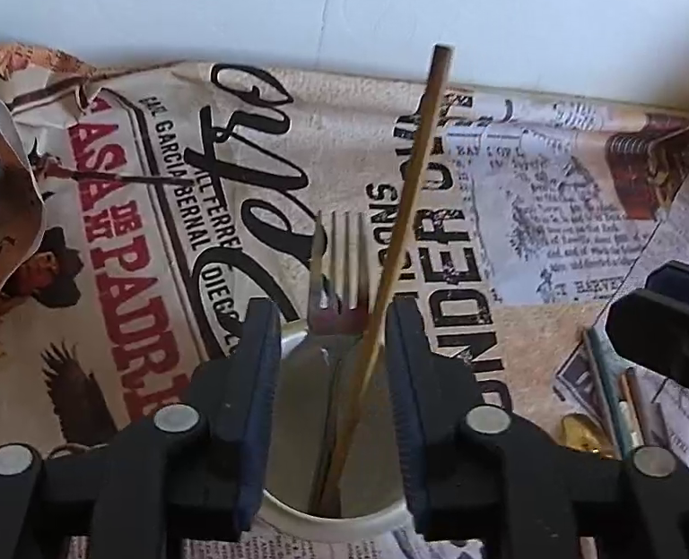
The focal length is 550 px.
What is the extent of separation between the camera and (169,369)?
29.6cm

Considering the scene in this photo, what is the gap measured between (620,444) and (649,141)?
0.997ft

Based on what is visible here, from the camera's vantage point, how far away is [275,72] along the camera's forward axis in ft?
1.092

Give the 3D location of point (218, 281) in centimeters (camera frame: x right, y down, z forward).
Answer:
(-7.6, 0.2, 32.8)

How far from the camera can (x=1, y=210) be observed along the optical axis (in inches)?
11.52

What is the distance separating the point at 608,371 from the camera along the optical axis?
338 mm

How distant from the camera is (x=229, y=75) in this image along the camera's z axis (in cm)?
32.6

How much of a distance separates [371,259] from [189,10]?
0.202m

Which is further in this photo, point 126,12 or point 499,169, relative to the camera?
point 499,169

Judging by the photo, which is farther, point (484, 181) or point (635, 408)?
point (484, 181)

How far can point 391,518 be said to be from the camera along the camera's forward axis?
190mm

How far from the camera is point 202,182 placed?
0.363 meters

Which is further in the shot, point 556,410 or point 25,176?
point 556,410

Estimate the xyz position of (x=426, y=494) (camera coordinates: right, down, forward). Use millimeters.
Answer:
(12, 32, 77)

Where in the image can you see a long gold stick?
(416, 183)

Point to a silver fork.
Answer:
[340, 263]

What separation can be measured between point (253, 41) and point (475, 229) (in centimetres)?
20.4

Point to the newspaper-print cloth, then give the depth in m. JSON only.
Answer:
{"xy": [120, 245], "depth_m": 0.326}

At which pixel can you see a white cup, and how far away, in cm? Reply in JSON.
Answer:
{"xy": [335, 528], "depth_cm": 18.5}

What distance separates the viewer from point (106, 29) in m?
0.314

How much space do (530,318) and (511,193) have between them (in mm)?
109
